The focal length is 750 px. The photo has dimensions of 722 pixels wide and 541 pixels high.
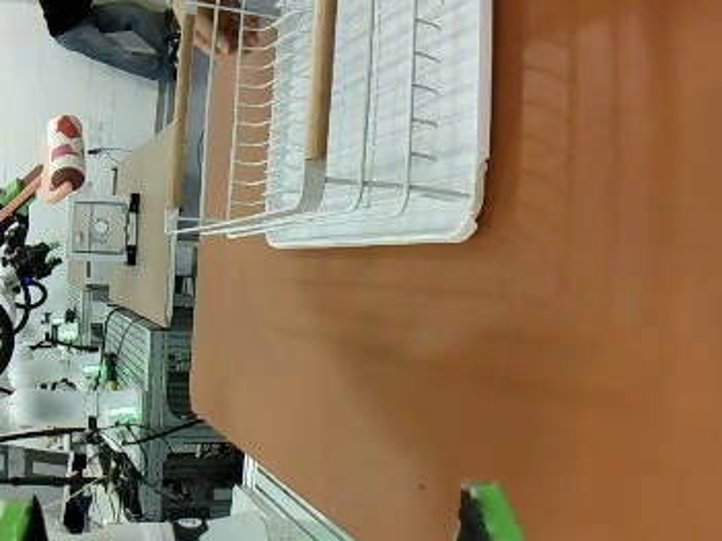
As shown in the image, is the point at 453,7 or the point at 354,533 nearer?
the point at 453,7

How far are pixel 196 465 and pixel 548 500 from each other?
6.050 feet

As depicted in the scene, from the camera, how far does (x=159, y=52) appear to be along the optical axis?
12.960 feet

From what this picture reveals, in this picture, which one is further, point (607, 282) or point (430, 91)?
point (430, 91)

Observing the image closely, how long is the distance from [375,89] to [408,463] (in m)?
0.359

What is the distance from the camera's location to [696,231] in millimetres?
381

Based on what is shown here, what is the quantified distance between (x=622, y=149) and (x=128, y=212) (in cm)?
222.8

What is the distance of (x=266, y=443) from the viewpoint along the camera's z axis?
0.927m

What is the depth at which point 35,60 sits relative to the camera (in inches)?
144.83

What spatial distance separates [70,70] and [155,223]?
215.4 centimetres

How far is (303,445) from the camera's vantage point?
32.41 inches

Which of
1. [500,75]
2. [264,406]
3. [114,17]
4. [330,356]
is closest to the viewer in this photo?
[500,75]

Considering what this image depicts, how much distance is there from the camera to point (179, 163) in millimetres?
1810

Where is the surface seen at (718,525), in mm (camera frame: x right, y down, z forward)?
(189, 127, 341)

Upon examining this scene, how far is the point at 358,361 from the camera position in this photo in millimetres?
729

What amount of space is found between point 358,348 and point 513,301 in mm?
243

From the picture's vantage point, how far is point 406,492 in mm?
621

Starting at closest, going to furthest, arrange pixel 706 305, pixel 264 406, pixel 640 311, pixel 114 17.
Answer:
pixel 706 305 → pixel 640 311 → pixel 264 406 → pixel 114 17

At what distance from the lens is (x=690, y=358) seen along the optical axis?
0.378m

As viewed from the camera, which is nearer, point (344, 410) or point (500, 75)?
point (500, 75)

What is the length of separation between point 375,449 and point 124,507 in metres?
1.746

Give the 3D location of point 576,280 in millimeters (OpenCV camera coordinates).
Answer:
(139, 5, 465)

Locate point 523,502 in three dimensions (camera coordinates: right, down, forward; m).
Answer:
(0.114, 0.156, 0.485)
